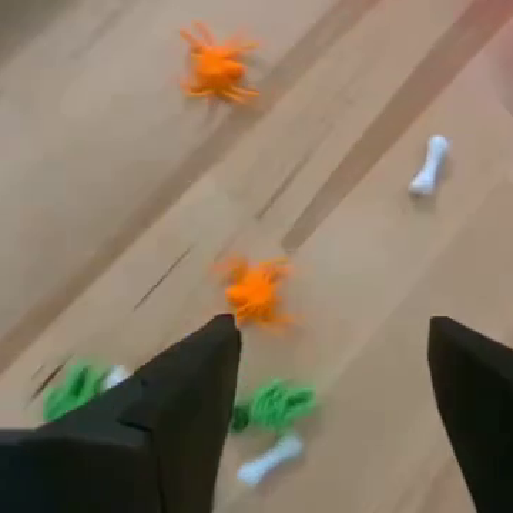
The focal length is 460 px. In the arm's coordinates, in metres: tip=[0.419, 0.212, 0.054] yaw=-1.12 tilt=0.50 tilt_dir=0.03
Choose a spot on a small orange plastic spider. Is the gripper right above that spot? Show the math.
Small orange plastic spider: at (255, 291)
Spot straight below the gripper: (288, 329)
Error right in the image: about -0.013 m
Error up in the image: about 0.013 m
Image right, in the arm's axes = (cos(yaw), sin(yaw)) = (cos(-1.12), sin(-1.12)) = (0.436, -0.900)
Image up, in the arm's axes = (-sin(yaw), cos(yaw)) = (0.900, 0.436)
Move = error right * image right + error up * image up = -0.013 * (0.436, -0.900) + 0.013 * (0.900, 0.436) = (0.006, 0.017) m
Target = tip + move = (0.419, 0.212) + (0.006, 0.017) = (0.425, 0.229) m
Length of the move = sqrt(0.006^2 + 0.017^2) = 0.018 m
Lined up (within 0.02 m)? 0.018 < 0.02, so yes
